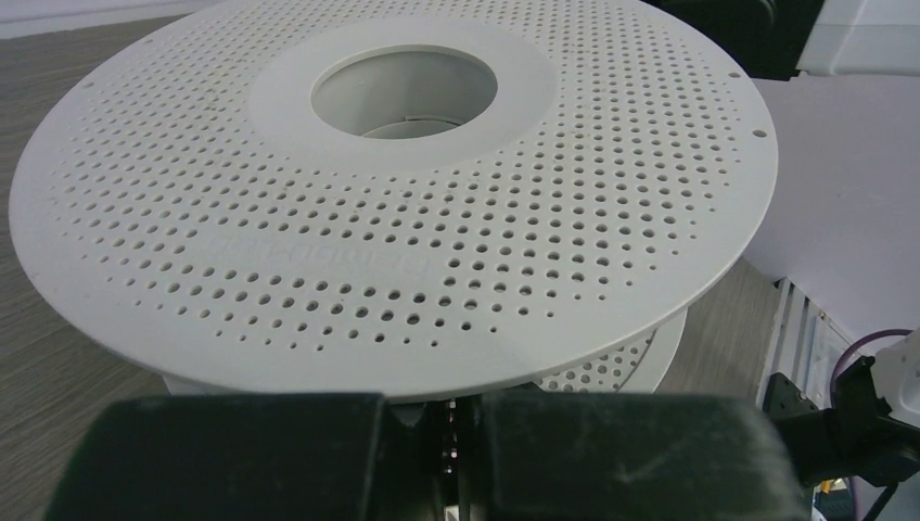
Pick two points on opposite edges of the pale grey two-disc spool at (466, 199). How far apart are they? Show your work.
Actual size: about 16.1 cm
Endpoints: (11, 199), (768, 199)
Size in pixels = 768 - 11 = 757 px
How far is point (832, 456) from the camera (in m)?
0.439
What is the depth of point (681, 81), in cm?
12.7
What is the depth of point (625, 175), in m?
0.104
